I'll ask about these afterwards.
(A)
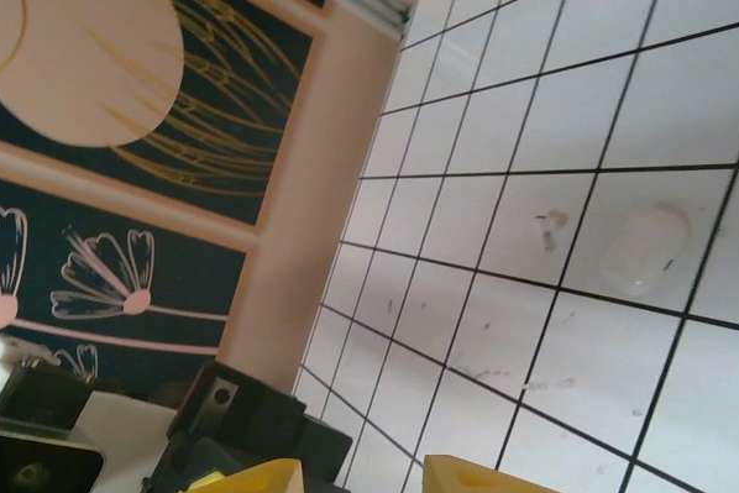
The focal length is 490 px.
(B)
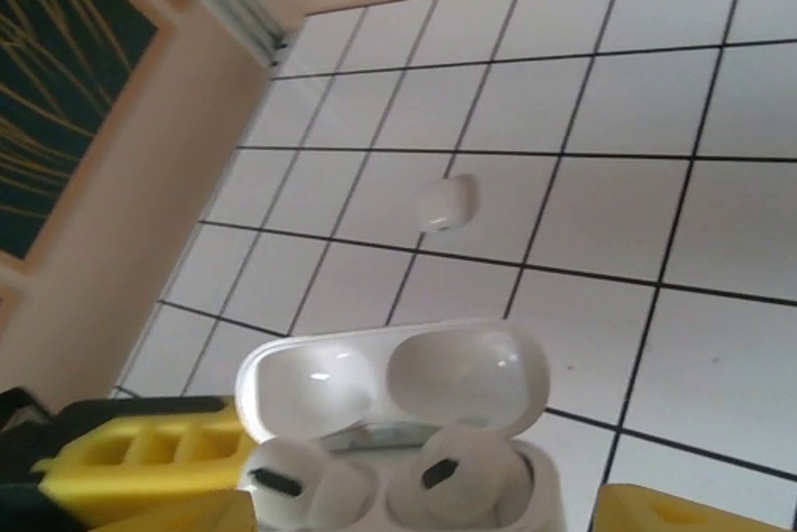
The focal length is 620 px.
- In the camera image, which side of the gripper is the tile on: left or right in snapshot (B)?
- Right.
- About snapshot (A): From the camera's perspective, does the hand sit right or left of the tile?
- Left.
